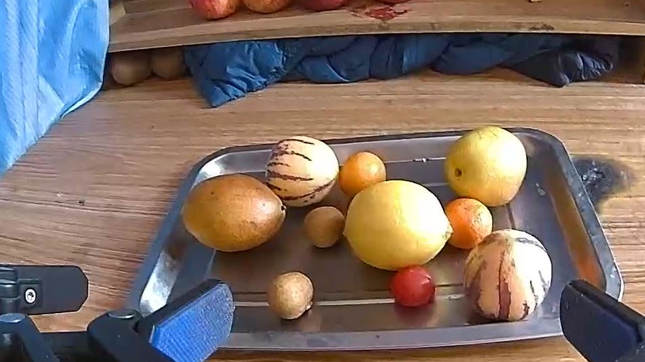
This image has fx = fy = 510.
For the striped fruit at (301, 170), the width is 2 inches.
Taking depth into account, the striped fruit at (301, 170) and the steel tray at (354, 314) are 4 inches apart.
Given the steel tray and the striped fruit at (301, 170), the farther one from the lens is the striped fruit.
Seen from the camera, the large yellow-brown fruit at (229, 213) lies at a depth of 12 inches.
